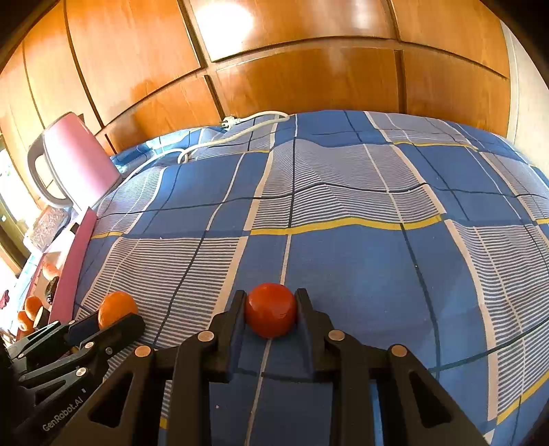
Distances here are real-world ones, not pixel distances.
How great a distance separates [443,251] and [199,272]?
0.599ft

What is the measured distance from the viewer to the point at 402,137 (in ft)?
0.77

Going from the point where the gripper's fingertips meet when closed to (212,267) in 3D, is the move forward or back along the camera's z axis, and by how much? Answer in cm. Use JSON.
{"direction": "forward", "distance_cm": 2.9}

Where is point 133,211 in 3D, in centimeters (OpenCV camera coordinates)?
(-20.3, -4.2, 26.6)

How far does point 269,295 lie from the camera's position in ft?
0.34

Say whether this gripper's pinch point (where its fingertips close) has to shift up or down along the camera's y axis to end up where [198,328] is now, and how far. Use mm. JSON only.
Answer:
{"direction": "down", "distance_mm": 20}

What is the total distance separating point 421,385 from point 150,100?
1.987ft

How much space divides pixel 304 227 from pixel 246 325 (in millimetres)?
86

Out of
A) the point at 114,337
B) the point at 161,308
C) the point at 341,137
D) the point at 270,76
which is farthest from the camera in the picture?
the point at 270,76

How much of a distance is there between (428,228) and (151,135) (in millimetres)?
590

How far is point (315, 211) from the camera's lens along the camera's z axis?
0.17 meters

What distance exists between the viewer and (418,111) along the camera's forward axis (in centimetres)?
30.1

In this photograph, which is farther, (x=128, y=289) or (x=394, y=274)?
(x=128, y=289)

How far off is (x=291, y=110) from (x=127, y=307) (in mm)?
425

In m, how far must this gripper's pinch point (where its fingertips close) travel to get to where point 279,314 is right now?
0.03

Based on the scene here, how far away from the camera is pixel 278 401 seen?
0.08 m

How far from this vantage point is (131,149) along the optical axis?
442 mm

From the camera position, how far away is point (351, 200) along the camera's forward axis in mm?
168

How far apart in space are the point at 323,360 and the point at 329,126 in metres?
0.33

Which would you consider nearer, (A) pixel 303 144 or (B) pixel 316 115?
(A) pixel 303 144

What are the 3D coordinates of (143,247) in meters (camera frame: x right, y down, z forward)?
(-0.136, 0.008, 0.197)

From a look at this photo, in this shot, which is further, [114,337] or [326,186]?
[326,186]

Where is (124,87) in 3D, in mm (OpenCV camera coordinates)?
(-366, -383, 330)

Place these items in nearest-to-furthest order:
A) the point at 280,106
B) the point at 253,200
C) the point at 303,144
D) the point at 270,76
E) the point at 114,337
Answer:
the point at 114,337, the point at 253,200, the point at 303,144, the point at 270,76, the point at 280,106

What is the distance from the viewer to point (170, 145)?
0.43 metres

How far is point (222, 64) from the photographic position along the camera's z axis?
310mm

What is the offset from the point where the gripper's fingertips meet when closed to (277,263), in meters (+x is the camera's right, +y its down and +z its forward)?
(0.004, -0.020, 0.017)
